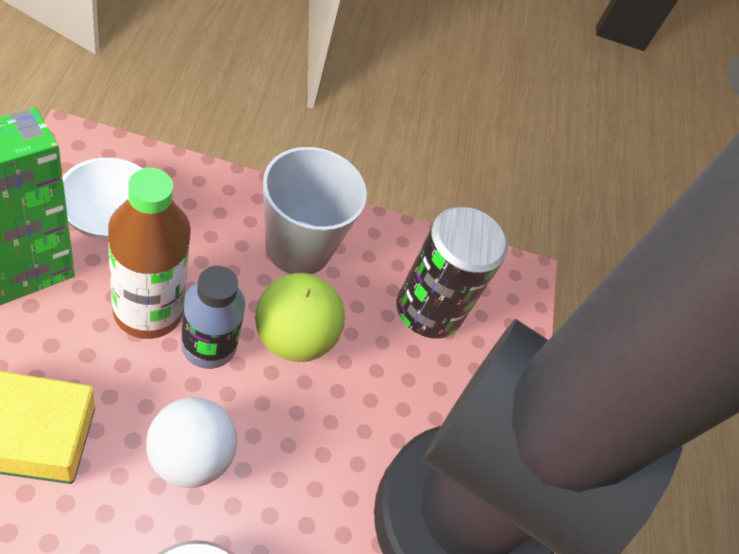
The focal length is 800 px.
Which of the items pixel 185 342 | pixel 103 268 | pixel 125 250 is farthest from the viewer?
pixel 103 268

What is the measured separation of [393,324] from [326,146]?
1.13m

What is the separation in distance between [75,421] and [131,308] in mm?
99

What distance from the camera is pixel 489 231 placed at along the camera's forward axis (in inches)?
26.31

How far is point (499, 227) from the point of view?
67.3 centimetres

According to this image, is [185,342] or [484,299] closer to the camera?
[185,342]

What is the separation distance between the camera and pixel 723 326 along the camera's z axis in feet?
0.97

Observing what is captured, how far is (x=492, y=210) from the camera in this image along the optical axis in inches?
72.01

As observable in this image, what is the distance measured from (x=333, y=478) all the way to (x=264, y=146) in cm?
122.8

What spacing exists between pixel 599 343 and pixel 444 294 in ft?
1.05

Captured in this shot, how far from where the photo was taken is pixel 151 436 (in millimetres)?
585

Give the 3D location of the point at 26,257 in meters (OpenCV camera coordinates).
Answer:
(-0.269, -0.016, 0.632)

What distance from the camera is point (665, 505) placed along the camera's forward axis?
1525 mm

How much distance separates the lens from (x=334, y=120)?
186.7 cm

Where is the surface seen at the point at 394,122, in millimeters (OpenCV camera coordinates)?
(58, -367, 1909)

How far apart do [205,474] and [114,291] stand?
0.542 feet

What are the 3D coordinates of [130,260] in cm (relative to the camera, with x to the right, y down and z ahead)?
(-17.3, -1.2, 58.3)

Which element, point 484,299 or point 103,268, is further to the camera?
point 484,299

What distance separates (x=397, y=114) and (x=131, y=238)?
4.662 feet

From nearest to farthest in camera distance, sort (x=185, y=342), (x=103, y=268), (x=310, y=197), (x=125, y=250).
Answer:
(x=125, y=250)
(x=185, y=342)
(x=103, y=268)
(x=310, y=197)

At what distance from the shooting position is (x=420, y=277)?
68.9cm

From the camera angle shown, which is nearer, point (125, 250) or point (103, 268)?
point (125, 250)

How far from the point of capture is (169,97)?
178.7cm
